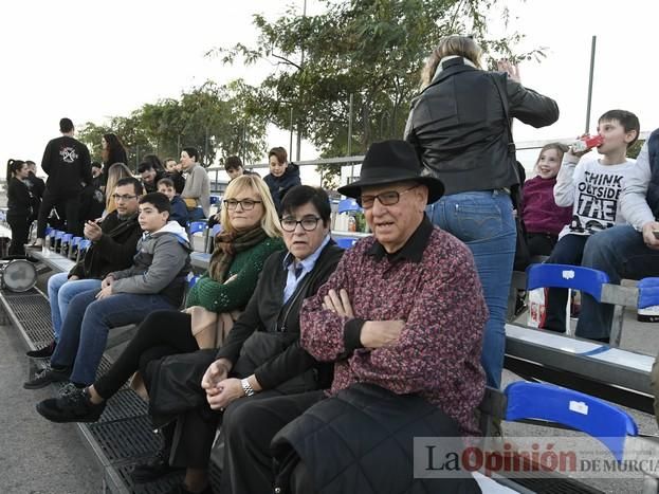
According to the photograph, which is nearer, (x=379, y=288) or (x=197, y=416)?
(x=379, y=288)

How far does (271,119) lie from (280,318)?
13.3m

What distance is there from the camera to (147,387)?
2895 millimetres

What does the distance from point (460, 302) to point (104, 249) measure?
11.2ft

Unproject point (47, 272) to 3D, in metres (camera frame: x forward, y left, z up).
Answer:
(8.44, 4.09, -0.37)

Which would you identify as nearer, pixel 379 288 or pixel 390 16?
pixel 379 288

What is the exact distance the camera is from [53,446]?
3449mm

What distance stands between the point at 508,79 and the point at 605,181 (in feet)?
4.91

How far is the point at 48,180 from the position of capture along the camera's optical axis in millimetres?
8222

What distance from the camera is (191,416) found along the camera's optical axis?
259 centimetres

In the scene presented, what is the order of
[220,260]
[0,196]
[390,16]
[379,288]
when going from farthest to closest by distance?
[0,196] → [390,16] → [220,260] → [379,288]

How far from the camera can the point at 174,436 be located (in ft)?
8.77

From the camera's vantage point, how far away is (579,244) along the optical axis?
3837 mm

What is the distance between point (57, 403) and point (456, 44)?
2.74 meters

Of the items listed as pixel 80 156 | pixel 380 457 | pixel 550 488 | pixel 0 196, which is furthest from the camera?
pixel 0 196

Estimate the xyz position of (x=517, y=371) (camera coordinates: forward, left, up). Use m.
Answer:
(3.04, -0.97, -0.64)

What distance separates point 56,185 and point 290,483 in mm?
7578

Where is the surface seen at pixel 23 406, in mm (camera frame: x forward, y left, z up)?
(4089, 2145, -1121)

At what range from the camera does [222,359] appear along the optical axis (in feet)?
8.60

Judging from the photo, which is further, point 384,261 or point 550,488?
point 550,488

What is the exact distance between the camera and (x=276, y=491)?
1786 mm

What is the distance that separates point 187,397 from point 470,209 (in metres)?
1.51

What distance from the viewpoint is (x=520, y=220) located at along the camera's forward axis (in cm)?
414
